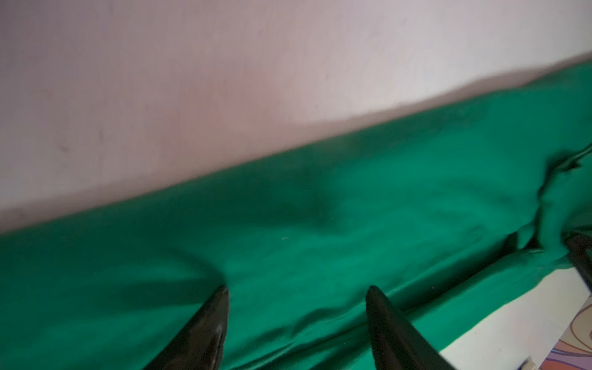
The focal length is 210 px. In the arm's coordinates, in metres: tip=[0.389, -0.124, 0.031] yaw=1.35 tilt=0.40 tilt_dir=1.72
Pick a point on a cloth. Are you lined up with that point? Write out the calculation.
Cloth: pixel (430, 206)
Going straight down, the gripper lands at: (282, 273)
Error right in the picture ≈ 0.089 m
Error up in the picture ≈ 0.026 m
Picture right, in the arm's axes = (cos(yaw), sin(yaw)) = (cos(1.35), sin(1.35)) = (0.219, 0.976)
Picture up, in the arm's axes = (-sin(yaw), cos(yaw)) = (-0.976, 0.219)
Move = error right · picture right + error up · picture up = 0.089 · (0.219, 0.976) + 0.026 · (-0.976, 0.219) = (-0.006, 0.093) m
Target = tip + move = (0.389, -0.124) + (-0.006, 0.093) = (0.383, -0.031) m
Length of the move = √((-0.006)² + 0.093²) = 0.093 m
Lined up (within 0.02 m)? 0.093 ≥ 0.02, so no
